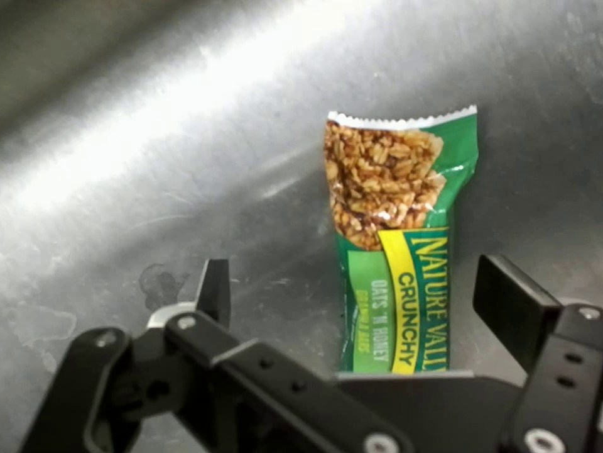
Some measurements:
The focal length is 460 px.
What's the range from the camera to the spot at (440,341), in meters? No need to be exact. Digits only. 0.17
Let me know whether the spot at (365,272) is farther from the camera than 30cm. Nope.
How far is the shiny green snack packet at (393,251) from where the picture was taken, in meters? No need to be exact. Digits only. 0.16
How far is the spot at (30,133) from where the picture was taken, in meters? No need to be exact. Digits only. 0.18
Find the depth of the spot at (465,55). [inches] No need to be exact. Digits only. 6
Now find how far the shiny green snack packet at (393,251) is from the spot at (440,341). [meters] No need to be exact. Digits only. 0.04
